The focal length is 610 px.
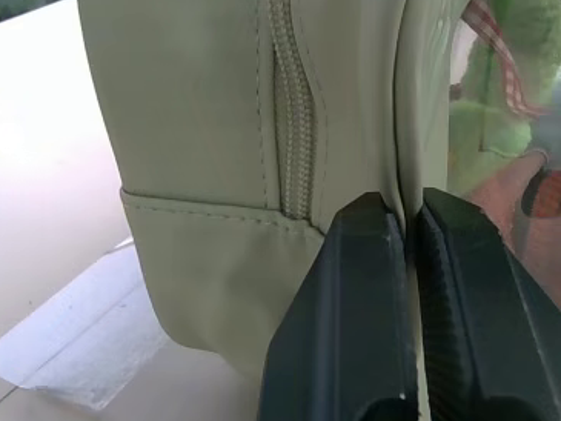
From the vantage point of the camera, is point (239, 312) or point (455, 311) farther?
point (239, 312)

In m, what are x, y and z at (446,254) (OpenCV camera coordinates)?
(0.021, 0.006, 0.076)

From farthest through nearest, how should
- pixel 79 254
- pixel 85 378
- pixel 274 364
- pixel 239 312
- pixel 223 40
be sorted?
pixel 79 254 > pixel 85 378 > pixel 239 312 > pixel 223 40 > pixel 274 364

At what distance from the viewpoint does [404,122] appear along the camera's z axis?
0.295 ft

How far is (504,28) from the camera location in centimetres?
11.1

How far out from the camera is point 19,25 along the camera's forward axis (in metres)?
0.605

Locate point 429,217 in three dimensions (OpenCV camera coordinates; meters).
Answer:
(0.022, 0.001, 0.086)

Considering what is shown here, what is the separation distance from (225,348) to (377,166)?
0.090 m

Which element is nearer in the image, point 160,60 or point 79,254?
point 160,60

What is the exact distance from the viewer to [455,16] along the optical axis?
0.309 ft

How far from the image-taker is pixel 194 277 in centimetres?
15.9

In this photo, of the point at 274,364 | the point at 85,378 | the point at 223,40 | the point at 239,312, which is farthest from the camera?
the point at 85,378

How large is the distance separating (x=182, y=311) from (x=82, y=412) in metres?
0.060

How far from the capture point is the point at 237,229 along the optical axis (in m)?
0.144

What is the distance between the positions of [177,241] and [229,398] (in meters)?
0.063

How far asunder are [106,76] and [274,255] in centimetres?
5.6

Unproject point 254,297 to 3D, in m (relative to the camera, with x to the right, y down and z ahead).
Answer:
(-0.006, 0.021, 0.152)

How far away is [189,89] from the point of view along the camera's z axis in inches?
5.18

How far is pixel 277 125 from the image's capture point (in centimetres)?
12.4

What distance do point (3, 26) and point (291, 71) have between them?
0.584 m

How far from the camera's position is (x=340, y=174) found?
0.378 ft

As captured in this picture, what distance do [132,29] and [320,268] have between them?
0.260 feet

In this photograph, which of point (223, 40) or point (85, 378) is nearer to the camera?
point (223, 40)
